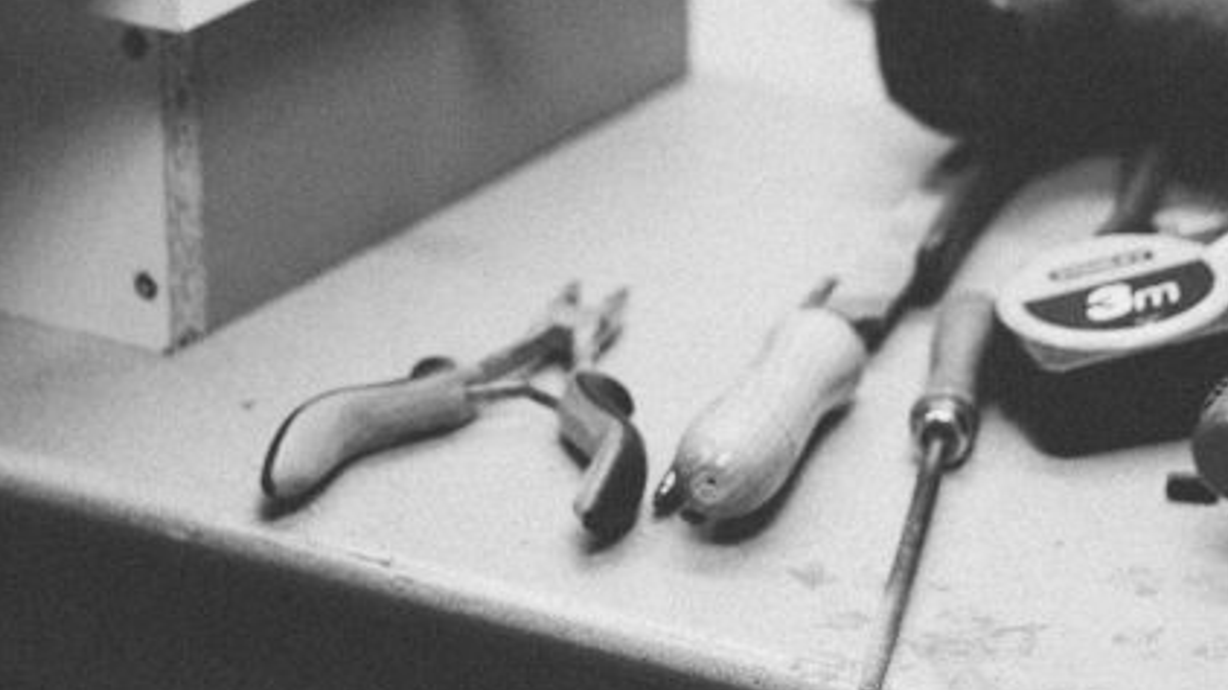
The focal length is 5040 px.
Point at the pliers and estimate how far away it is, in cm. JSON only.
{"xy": [464, 400], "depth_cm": 133.8}
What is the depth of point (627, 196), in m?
1.46
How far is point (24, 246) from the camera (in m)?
1.40
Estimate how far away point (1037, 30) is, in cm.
144.0
